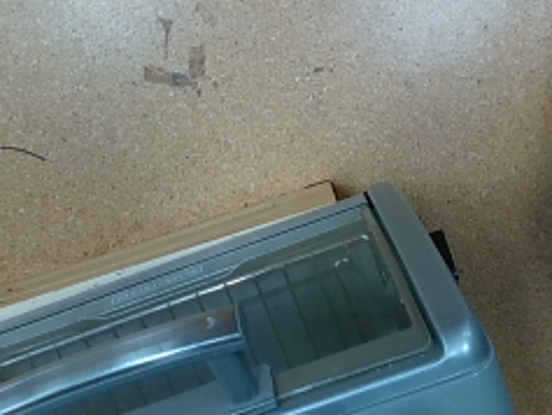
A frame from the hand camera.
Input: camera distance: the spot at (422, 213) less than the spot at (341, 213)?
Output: nope
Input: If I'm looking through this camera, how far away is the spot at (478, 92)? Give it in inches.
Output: 20.7 inches
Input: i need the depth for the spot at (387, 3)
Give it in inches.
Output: 20.0 inches
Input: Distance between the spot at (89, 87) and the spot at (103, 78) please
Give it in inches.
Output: 0.5 inches
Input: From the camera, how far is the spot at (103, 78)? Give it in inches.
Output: 20.5 inches
